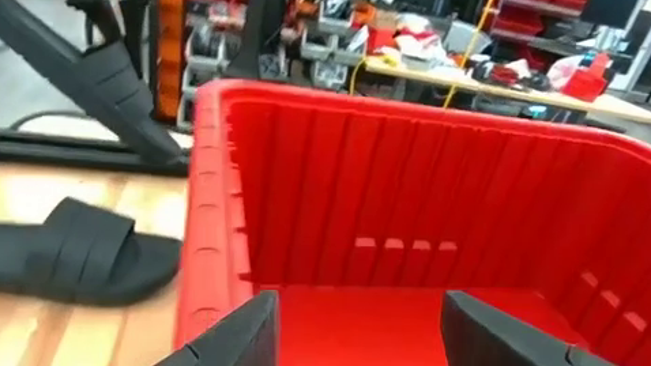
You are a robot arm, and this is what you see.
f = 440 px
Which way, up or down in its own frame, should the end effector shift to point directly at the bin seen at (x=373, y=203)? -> Down
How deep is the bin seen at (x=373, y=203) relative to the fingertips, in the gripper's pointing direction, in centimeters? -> About 33.2 cm
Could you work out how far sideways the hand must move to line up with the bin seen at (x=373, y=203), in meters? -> Right: 0.046 m
